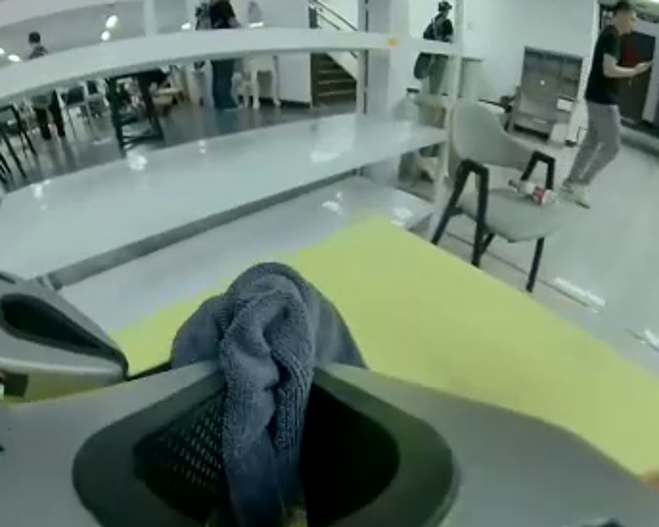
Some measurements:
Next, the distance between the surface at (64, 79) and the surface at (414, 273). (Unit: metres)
Straight line: 0.656 metres.
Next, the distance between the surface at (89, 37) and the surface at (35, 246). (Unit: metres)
Straight line: 6.179 metres.
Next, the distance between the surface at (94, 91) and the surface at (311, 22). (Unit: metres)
Straight line: 3.883 metres.
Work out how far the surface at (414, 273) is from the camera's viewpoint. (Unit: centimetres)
The camera is 31.0 centimetres from the surface at (414, 273).
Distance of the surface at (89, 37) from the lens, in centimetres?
Its depth is about 317.1 centimetres.
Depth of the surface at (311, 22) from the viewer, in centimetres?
Approximately 276.7 centimetres.
